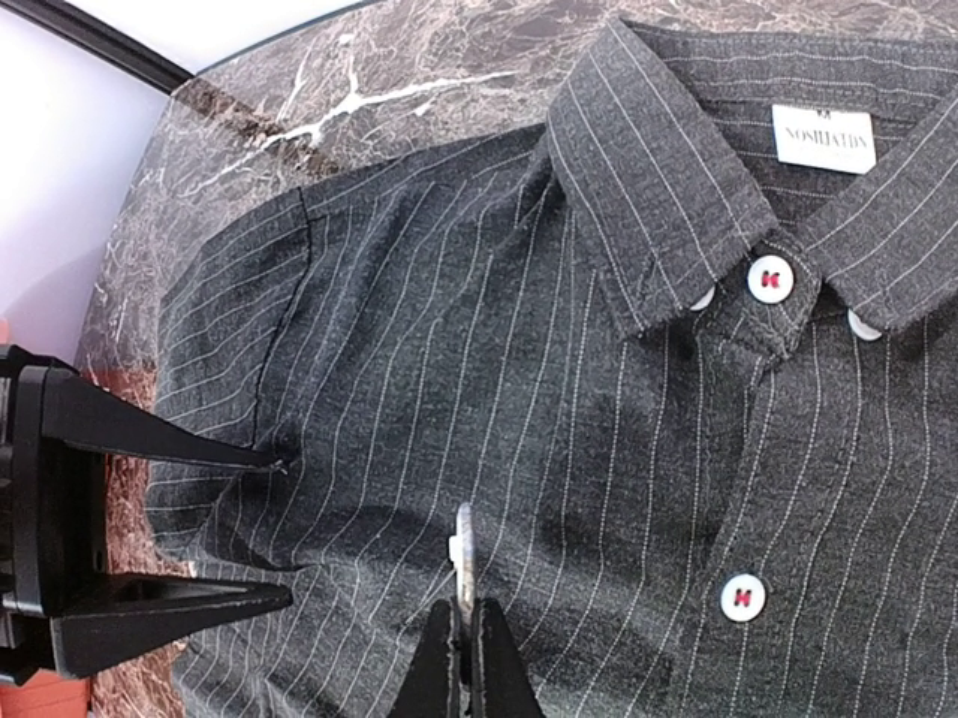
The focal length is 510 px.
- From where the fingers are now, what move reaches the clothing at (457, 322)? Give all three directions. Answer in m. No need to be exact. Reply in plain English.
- Approximately 0.00m to the left, 0.03m up and 0.09m forward.
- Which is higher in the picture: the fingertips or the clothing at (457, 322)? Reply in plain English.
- In the picture, the clothing at (457, 322) appears higher than the fingertips.
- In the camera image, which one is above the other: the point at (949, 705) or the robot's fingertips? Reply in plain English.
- The robot's fingertips appear above the point at (949, 705) in the camera image.
